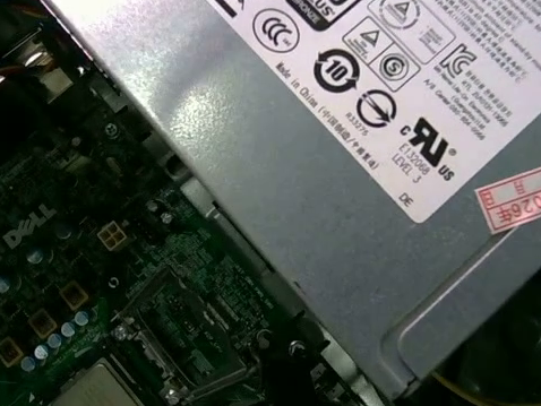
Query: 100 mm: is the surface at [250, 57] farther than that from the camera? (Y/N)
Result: N
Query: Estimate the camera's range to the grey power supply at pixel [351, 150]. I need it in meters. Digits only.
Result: 0.066
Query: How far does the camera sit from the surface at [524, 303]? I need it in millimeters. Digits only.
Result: 215
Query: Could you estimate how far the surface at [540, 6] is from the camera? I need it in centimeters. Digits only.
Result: 7.0
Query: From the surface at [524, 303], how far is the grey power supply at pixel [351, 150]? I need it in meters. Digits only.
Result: 0.193
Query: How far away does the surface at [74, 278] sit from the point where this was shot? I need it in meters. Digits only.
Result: 0.201
